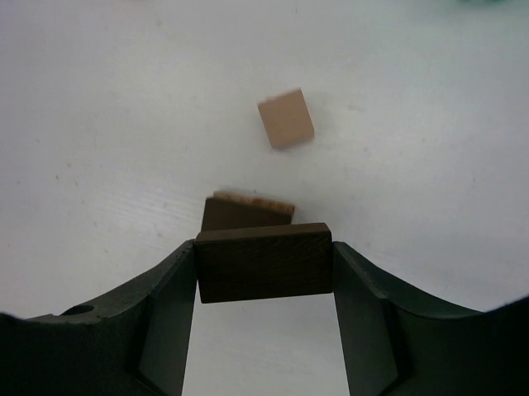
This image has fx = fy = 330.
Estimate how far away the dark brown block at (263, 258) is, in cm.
14.8
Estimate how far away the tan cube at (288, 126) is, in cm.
20.7
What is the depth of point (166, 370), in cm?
9.8
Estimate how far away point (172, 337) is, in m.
0.104
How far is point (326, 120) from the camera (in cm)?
23.0
